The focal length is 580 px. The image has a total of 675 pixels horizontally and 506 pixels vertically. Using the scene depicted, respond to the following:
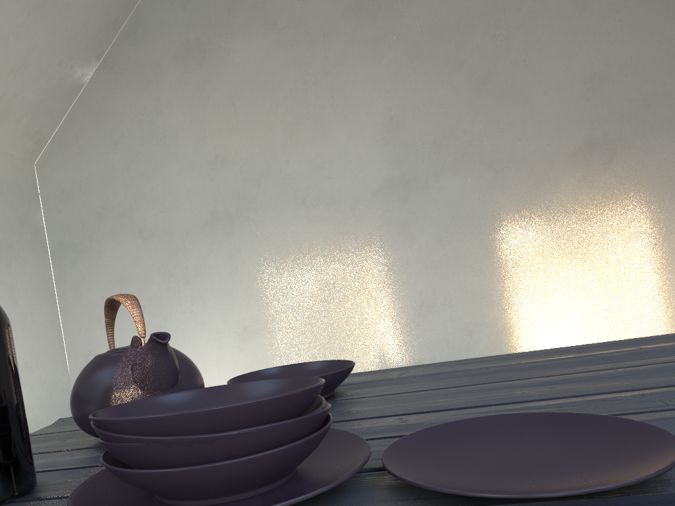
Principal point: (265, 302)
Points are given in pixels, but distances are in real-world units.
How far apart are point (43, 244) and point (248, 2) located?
243cm

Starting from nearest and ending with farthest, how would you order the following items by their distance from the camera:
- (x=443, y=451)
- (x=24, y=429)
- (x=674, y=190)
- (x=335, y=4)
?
(x=443, y=451) → (x=24, y=429) → (x=674, y=190) → (x=335, y=4)

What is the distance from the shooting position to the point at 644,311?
3727 mm

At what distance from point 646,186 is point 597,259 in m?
0.54

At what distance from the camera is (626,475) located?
41 cm

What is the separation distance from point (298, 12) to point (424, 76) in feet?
3.33

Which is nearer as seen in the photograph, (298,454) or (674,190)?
(298,454)

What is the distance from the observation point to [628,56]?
369cm

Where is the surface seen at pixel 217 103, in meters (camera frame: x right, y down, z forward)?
(-0.35, -1.48, 4.30)

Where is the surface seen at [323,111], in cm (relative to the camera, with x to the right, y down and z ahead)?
(43, -137, 413)

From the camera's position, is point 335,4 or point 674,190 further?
point 335,4

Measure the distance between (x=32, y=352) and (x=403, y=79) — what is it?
331 centimetres

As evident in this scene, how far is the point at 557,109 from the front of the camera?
3.80m

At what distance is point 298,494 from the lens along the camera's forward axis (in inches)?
18.5

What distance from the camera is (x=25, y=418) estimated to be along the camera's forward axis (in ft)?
2.25

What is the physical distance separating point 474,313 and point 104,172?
9.68ft

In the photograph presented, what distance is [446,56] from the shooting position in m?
3.94

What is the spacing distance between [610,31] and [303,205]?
7.44 feet

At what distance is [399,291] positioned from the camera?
4.06m

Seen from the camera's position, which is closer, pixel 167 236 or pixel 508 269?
pixel 508 269

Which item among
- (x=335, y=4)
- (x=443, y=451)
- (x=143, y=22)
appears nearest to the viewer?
(x=443, y=451)

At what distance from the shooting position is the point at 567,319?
3.83 m

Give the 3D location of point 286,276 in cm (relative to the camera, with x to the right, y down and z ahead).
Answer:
(15, -19, 423)
